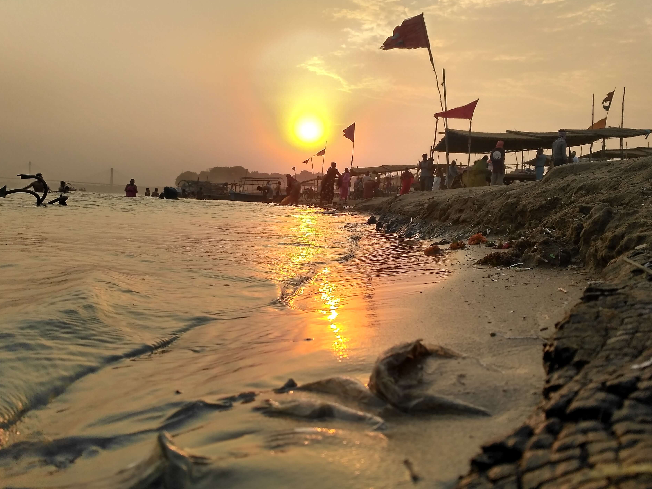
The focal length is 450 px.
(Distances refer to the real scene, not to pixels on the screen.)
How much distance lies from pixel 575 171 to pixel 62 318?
22.8 feet

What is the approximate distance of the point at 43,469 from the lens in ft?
5.06

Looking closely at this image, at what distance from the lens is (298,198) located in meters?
33.1

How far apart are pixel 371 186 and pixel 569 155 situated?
9.38 metres

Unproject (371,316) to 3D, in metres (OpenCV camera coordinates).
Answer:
(0.31, 0.50, 3.15)

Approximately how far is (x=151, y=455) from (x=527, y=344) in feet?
5.70

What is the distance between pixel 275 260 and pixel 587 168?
15.6 ft

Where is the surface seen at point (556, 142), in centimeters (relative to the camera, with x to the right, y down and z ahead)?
(615, -272, 1213)

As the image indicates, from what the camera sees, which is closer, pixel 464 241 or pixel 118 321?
pixel 118 321

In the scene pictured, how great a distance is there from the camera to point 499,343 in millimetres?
2289

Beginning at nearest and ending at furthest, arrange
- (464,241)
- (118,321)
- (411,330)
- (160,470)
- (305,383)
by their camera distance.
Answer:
(160,470)
(305,383)
(411,330)
(118,321)
(464,241)

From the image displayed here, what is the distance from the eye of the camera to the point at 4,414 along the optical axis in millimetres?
1970

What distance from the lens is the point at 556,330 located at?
1812mm

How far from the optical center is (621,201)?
462cm

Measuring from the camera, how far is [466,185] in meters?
16.0

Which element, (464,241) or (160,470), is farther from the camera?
(464,241)

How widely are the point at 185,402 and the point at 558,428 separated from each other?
1447 millimetres

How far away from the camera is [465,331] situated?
2.56 meters

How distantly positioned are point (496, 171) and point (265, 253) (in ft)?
31.8

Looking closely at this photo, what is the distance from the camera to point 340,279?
16.2ft

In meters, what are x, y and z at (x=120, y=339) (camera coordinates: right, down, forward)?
(-1.33, 0.61, 2.93)

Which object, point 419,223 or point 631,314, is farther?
point 419,223

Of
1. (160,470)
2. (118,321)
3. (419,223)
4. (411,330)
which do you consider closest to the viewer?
(160,470)
